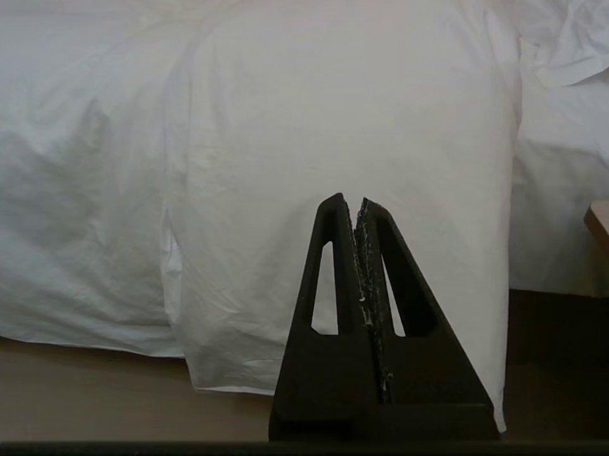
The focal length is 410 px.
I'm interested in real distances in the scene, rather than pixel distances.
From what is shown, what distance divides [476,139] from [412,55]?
0.113 m

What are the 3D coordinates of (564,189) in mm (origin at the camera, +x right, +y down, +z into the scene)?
(309, -46, 467)

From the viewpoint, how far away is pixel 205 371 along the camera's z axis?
0.552 metres

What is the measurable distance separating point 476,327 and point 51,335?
626 mm

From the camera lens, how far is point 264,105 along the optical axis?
1.439 ft

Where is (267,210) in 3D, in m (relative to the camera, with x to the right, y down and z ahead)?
(-0.037, -0.018, 0.424)

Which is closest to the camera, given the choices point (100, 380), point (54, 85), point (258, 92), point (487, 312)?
point (487, 312)

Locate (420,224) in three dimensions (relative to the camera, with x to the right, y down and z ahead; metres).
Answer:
(0.110, -0.004, 0.380)

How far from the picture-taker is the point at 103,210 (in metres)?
0.547

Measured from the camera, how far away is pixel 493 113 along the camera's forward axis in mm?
390

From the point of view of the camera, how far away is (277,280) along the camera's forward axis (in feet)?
1.434

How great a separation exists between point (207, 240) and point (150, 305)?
0.198 metres

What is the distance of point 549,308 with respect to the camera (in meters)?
0.741

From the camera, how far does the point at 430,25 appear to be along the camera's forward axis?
0.428 meters

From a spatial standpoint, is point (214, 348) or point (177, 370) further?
point (177, 370)

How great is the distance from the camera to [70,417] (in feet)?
2.562

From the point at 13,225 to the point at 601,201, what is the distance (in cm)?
73.7

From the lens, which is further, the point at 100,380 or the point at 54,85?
the point at 100,380

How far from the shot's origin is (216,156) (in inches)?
17.62

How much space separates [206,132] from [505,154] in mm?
315

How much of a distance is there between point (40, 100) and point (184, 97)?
203 mm

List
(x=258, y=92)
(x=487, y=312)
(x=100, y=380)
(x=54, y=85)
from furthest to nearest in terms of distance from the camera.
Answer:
(x=100, y=380) > (x=54, y=85) > (x=258, y=92) > (x=487, y=312)

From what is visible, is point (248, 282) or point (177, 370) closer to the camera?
point (248, 282)
